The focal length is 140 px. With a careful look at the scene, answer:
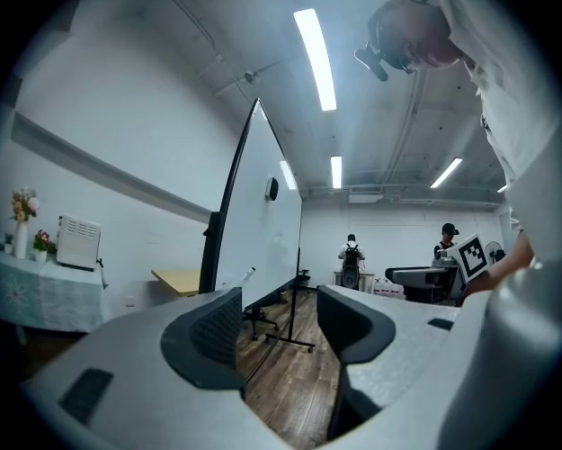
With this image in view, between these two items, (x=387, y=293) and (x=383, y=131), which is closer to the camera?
(x=383, y=131)

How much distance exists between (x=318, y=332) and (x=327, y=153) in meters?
3.54

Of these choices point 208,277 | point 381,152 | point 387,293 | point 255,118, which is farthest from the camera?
point 387,293

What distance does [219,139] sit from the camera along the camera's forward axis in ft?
5.63

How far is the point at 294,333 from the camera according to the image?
1.55 m

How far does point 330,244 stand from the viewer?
4.23 m

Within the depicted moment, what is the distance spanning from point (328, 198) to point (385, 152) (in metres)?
2.42

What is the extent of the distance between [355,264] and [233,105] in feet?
12.25

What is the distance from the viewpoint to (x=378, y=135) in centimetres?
212.0

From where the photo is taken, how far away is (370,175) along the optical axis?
11.065 feet

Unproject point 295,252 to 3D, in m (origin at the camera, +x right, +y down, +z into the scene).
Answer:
(0.145, 0.279, 1.358)

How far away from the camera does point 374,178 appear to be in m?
3.49

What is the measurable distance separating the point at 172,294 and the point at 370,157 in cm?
449.8

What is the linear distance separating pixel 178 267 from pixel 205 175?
119.0 centimetres

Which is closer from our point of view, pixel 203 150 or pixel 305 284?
pixel 203 150

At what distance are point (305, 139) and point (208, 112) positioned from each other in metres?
1.92

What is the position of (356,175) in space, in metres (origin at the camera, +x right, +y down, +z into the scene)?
(2.222, -1.439, 3.572)

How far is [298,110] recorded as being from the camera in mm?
1917

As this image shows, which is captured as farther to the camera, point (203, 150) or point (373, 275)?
point (373, 275)

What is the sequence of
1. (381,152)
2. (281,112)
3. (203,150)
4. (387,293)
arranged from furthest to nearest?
(387,293), (381,152), (281,112), (203,150)

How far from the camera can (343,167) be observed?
3346 mm

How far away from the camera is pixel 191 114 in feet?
4.02

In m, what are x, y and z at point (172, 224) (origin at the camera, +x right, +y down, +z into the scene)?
(-1.209, -0.001, 1.279)
